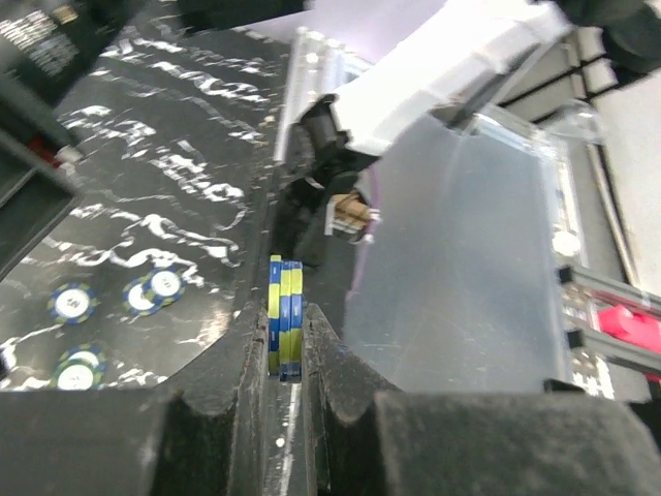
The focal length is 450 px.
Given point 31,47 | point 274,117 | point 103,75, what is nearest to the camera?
point 31,47

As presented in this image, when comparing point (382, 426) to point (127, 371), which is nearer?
point (382, 426)

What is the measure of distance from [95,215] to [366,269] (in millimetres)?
327

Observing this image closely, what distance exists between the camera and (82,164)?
45.7 cm

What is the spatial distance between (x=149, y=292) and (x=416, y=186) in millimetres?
424

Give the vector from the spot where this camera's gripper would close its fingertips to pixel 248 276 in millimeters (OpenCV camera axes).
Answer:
(-78, 13, 354)

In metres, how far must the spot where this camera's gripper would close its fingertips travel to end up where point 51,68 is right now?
0.172

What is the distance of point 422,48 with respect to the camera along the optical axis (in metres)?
0.389

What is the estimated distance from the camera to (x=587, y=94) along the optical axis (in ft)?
8.066

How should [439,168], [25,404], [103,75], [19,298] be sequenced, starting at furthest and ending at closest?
[439,168]
[103,75]
[19,298]
[25,404]

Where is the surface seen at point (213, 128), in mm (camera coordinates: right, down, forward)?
(-148, -151, 554)

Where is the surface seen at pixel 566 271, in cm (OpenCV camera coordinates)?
(38.5, 3.8, 76.4)

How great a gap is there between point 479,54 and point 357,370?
0.355 meters

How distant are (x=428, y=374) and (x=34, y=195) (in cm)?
48.8

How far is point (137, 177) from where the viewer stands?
482 millimetres

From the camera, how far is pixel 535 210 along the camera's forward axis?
81.0 centimetres

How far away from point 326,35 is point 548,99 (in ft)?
6.564

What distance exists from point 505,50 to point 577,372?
1.755 ft

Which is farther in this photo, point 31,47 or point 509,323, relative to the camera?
point 509,323

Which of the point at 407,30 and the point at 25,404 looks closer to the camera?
the point at 25,404

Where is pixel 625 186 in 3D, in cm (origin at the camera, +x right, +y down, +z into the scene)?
(148.5, -31.1, 237.9)

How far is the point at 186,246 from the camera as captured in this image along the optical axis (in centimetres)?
47.9

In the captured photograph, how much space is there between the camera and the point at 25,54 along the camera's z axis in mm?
196

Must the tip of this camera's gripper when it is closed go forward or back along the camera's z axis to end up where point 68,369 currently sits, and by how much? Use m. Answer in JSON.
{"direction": "forward", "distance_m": 0.229}

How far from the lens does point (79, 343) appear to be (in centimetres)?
39.4

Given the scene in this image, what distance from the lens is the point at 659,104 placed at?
228.3 centimetres

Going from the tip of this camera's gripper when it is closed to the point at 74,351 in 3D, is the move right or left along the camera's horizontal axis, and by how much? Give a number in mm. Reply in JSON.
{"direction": "left", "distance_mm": 219}
